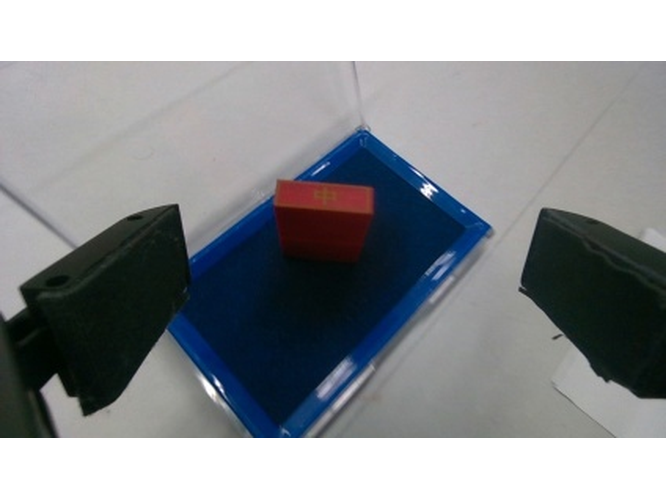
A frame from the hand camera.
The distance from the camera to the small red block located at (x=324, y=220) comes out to 11.6 cm.
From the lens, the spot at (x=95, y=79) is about 20.7 cm away.
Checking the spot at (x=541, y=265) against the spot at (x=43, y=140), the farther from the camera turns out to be the spot at (x=43, y=140).
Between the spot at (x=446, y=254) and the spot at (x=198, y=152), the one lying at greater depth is the spot at (x=198, y=152).
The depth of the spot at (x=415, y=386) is 14.1 cm.
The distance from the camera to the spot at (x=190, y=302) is 13.7 cm.
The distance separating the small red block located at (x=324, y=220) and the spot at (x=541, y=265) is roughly 6.5 cm.
